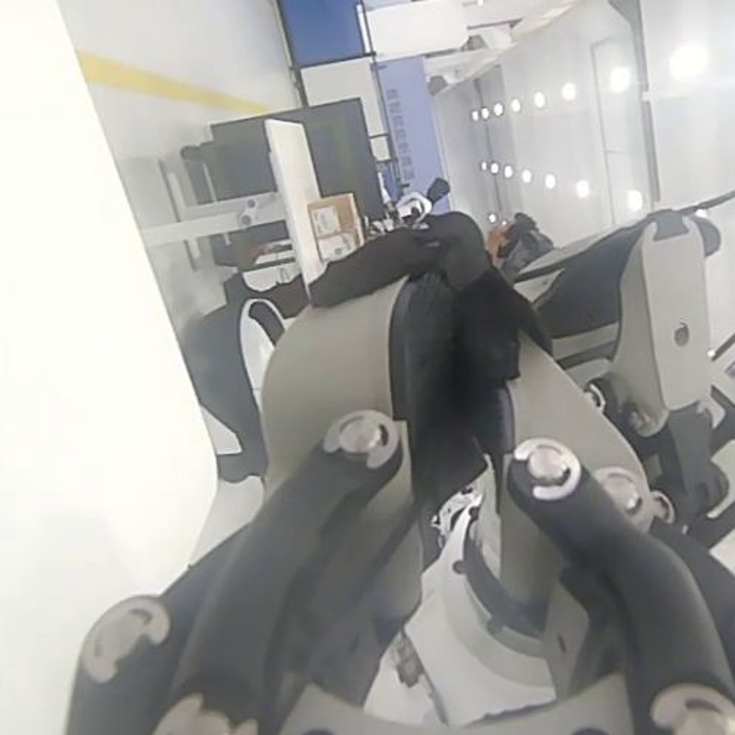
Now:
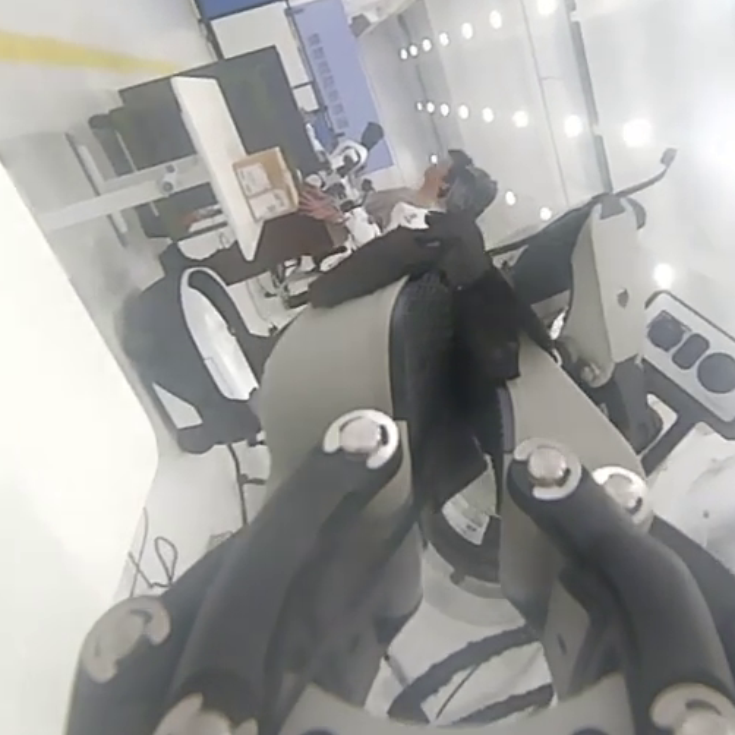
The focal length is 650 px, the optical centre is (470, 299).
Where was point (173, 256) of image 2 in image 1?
[237, 286]
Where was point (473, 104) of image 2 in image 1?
[537, 169]
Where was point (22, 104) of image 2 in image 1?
[129, 130]
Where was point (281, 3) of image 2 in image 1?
[368, 59]
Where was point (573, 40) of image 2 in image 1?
[642, 118]
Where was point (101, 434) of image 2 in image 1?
[172, 458]
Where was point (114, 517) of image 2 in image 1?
[174, 544]
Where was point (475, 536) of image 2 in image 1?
hidden
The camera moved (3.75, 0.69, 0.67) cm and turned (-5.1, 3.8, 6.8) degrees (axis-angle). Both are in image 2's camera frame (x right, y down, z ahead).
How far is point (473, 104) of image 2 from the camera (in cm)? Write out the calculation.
Match in image 1: (537, 169)
Lens distortion: small
Corrected for the turn = (537, 169) rotated by (5.1, -3.8, -6.8) degrees = (475, 104)
Disparity in x = 475 - 473 = 2 px, too small to triangulate
Depth by eye ~ 724.4 cm
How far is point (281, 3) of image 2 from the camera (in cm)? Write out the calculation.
Match in image 1: (368, 59)
Lens distortion: small
Corrected for the turn = (368, 59) rotated by (5.1, -3.8, -6.8) degrees = (286, 4)
Disparity in x = 286 - 281 = 5 px, too small to triangulate
Depth by eye ~ 623.6 cm
